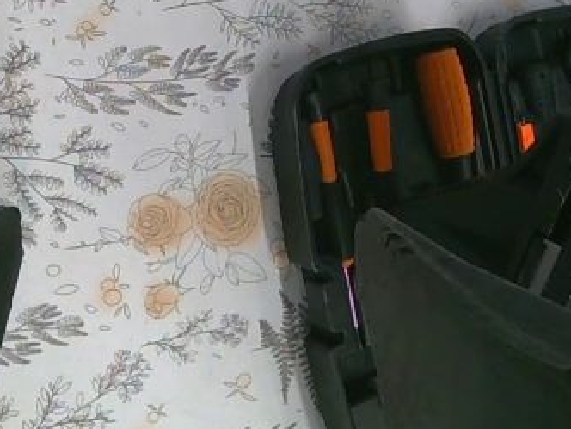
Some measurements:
If this image were displayed mirrored, would the part of the tool case at 528,68 show up on the left or right half?
=> left
Where would you grab the tool case at 528,68, its right or left side, to pull it out toward the nearest side edge of the image?
=> right
